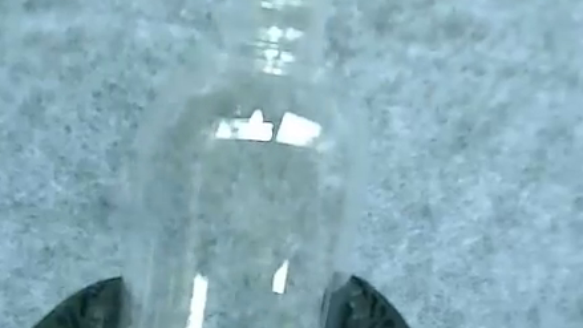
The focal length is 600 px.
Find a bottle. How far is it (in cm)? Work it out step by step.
Location: (245, 178)
Endpoints: (132, 207), (345, 238)
Span in pixels = √((345 − 132)² + (238 − 207)²) = 215 px
Actual span ≈ 4.4 cm
Depth = focal length × actual span ÷ span in pixels = 600 × 4.4 ÷ 215 = 12.3 cm
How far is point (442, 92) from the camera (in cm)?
12.2
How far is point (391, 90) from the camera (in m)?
0.121
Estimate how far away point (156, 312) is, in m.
0.123
